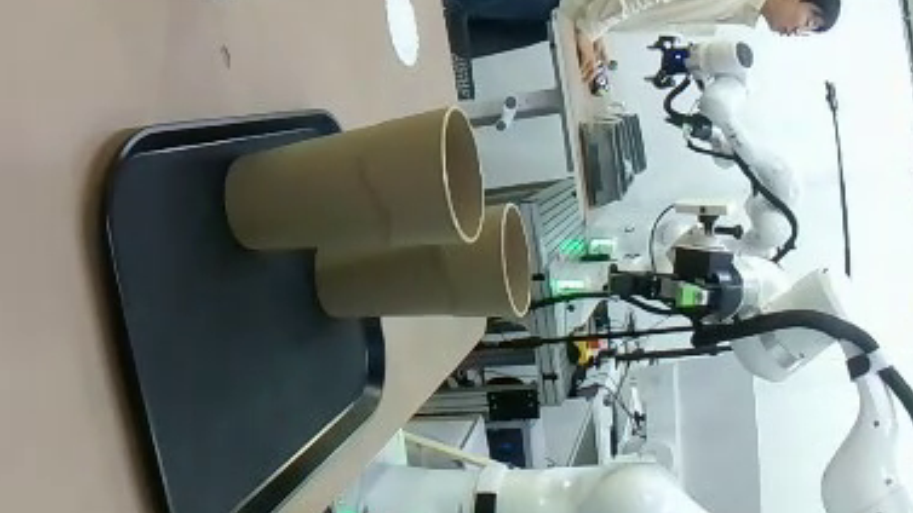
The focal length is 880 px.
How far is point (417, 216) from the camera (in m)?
0.525
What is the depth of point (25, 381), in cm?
39.6
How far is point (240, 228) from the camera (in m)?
0.575
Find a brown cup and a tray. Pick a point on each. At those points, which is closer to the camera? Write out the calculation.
Brown cup: pixel (393, 182), depth: about 52.0 cm
Tray: pixel (248, 385), depth: about 58.3 cm
Comparison: 52.0 < 58.3
Answer: brown cup
